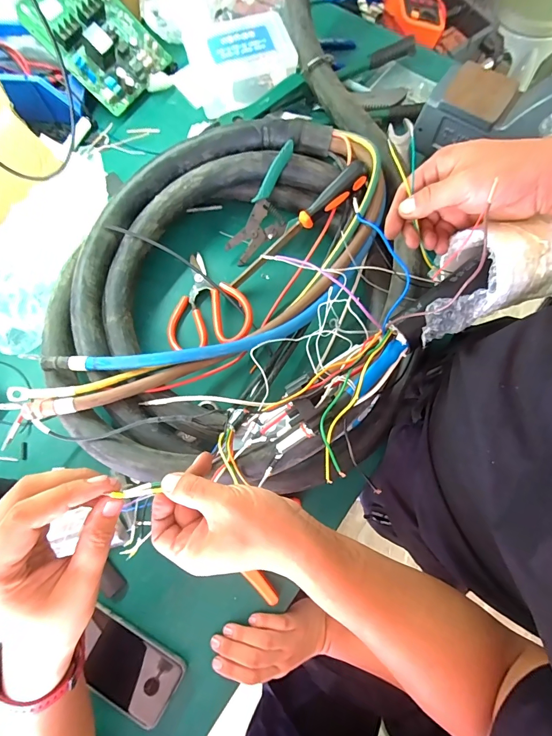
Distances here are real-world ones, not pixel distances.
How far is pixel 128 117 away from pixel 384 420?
686 millimetres

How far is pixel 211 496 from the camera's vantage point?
254 mm

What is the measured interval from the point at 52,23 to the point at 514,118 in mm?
723

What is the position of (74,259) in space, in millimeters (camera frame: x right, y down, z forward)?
(-300, -155, 563)

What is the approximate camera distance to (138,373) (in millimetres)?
471

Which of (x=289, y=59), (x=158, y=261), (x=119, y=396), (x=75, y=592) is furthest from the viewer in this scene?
(x=289, y=59)

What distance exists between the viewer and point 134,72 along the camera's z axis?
69.5 cm

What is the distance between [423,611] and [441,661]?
3.1 centimetres

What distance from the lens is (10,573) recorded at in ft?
0.681

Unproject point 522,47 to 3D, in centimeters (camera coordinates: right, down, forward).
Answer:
(83.8, -107.1, 136.0)

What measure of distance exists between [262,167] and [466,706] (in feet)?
2.083

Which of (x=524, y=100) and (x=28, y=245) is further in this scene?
(x=28, y=245)

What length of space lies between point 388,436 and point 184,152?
488 millimetres

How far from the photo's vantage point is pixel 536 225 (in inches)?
13.83

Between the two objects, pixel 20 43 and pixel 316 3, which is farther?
pixel 316 3

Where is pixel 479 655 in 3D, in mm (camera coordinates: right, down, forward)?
(144, 205, 238)

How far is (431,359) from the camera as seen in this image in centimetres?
44.4

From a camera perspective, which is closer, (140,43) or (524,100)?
(524,100)

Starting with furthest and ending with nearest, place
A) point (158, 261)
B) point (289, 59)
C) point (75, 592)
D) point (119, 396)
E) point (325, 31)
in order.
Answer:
point (325, 31) → point (289, 59) → point (158, 261) → point (119, 396) → point (75, 592)

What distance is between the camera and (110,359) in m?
0.461

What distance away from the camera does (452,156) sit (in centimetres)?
34.5

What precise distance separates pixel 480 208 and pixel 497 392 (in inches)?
6.48

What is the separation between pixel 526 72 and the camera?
4.803 ft
